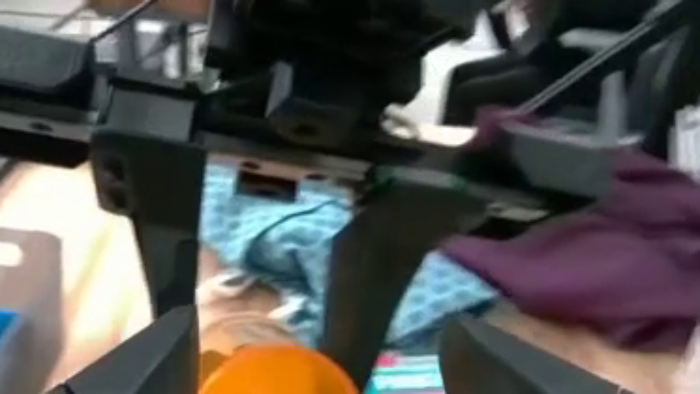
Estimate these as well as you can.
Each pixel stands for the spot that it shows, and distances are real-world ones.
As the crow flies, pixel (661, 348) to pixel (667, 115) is 40.7 cm.
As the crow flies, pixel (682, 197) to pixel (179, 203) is 47.9 cm.
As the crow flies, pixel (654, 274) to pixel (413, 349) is 19.7 cm.
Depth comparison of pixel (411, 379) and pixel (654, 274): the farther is pixel (654, 274).
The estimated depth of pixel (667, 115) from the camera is 81.4 cm.
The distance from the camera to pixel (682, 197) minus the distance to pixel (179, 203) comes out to 36.9 cm.
